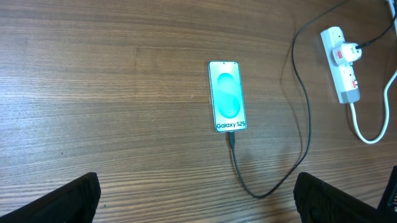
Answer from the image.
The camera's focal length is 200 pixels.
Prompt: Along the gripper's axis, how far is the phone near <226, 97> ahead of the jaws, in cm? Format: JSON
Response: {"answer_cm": 31.1}

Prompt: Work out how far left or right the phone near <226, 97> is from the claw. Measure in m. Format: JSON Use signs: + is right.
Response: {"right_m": 0.057}

